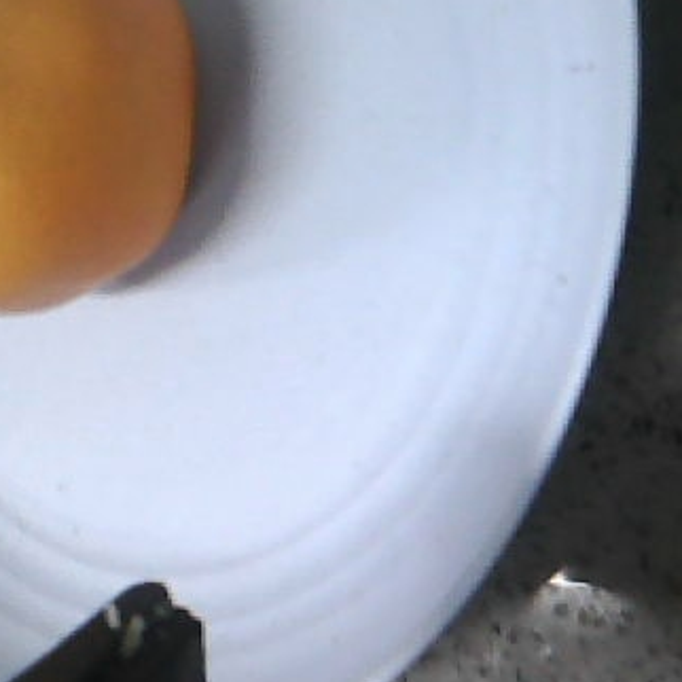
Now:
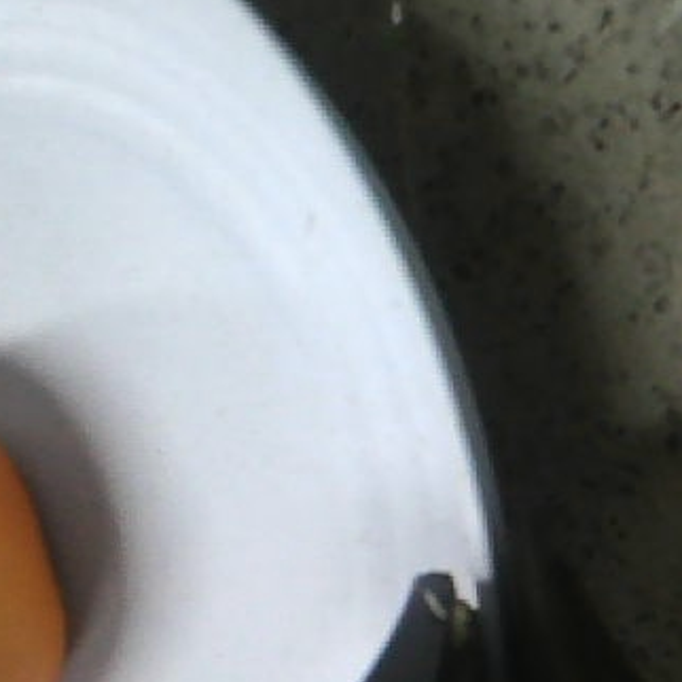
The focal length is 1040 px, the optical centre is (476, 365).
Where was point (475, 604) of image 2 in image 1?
on the gripper
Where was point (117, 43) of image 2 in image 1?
out of view
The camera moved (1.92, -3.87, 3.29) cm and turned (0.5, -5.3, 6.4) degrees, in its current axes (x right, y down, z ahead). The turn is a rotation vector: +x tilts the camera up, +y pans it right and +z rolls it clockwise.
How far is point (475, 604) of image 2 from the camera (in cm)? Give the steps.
Match in image 1: it moves with the camera, so can't triangulate
Estimated depth ≈ 10.5 cm
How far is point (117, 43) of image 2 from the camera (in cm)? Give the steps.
Match in image 1: out of view, so can't triangulate
Estimated depth ≈ 15.7 cm
